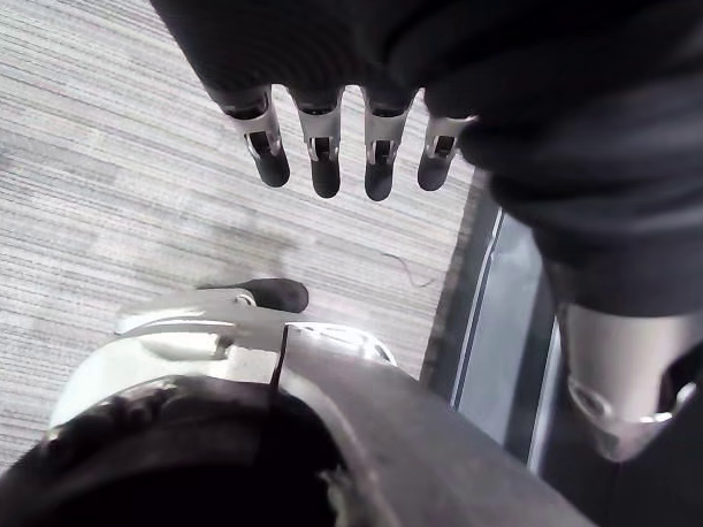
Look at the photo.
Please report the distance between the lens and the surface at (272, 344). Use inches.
I'd say 4.7 in.
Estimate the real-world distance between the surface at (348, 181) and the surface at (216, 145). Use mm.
It comes to 215 mm.
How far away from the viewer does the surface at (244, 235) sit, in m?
Approximately 0.567 m.
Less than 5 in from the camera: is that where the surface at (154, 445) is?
Yes.
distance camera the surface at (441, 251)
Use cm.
It's 64.1 cm away.
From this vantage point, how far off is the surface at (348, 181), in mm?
It's 611 mm away.
